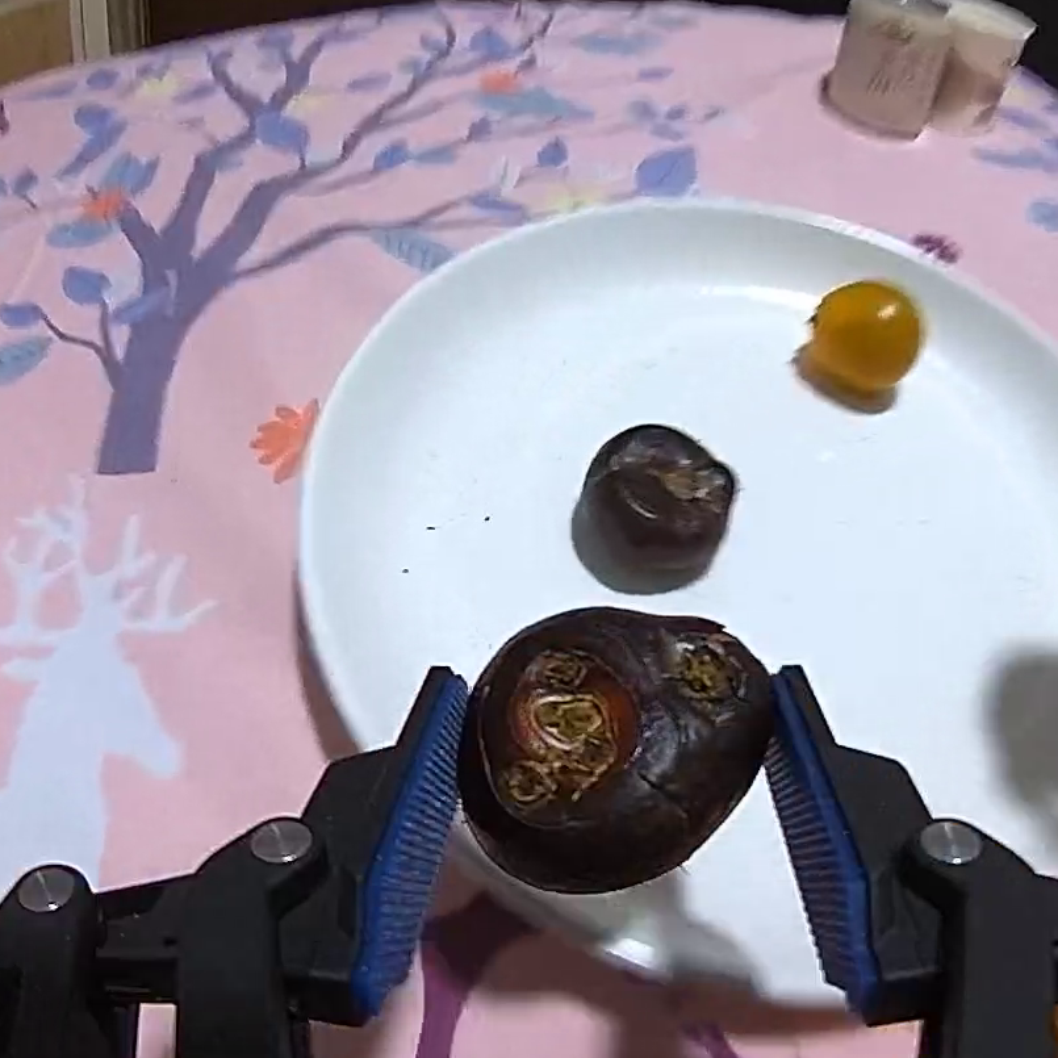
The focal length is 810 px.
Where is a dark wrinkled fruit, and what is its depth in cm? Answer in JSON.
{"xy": [621, 730], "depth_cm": 10.3}
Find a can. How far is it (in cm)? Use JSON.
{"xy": [898, 36], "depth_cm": 39.0}
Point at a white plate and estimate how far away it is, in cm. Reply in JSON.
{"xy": [970, 564], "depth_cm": 22.9}
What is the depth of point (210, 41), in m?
0.448
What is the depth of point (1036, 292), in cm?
34.7
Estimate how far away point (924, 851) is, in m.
0.073
